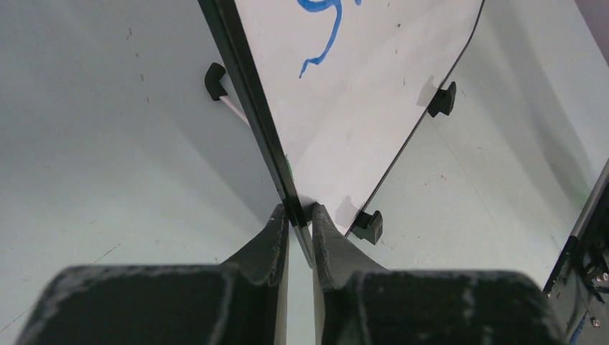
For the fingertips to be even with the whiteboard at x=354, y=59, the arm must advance 3.4 cm.
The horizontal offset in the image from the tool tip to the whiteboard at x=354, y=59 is 2.1 cm to the right.
